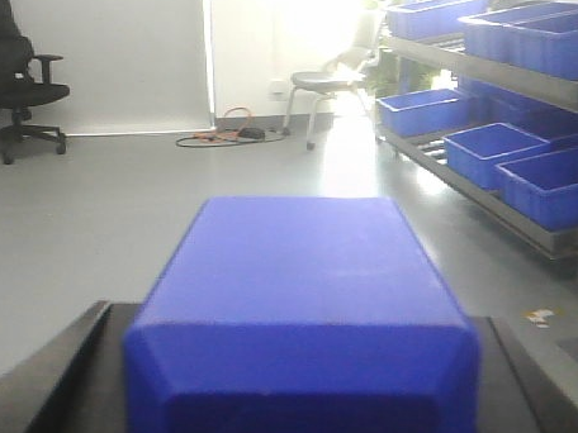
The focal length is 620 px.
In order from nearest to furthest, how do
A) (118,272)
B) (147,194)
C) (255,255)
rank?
(255,255) → (118,272) → (147,194)

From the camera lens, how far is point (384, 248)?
103 mm

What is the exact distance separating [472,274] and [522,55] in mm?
805

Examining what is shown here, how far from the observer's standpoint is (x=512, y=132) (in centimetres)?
254.8

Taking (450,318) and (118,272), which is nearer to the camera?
(450,318)

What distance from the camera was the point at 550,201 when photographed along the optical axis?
207.1 cm

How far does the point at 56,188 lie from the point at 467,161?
2.115 metres

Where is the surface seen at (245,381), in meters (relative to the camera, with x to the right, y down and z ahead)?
(-0.005, 0.019, 0.071)

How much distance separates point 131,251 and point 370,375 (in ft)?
8.277

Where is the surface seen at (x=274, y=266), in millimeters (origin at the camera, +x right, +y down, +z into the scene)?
(-2, 8, 98)

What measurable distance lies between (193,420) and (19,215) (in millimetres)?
3173

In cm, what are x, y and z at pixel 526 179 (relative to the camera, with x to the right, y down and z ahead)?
(87.3, -13.7, 231.2)

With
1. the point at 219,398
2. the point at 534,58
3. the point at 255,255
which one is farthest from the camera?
the point at 534,58

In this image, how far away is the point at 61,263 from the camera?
93.70 inches

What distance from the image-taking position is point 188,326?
0.253ft

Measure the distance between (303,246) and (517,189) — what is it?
2255mm

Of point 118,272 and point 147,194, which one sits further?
point 147,194

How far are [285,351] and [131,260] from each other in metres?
2.447

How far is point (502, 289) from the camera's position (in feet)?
7.366

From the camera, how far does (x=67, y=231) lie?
2.745 metres

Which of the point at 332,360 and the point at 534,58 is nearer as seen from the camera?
the point at 332,360

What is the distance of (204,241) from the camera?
108 millimetres

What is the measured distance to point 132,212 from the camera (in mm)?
3020
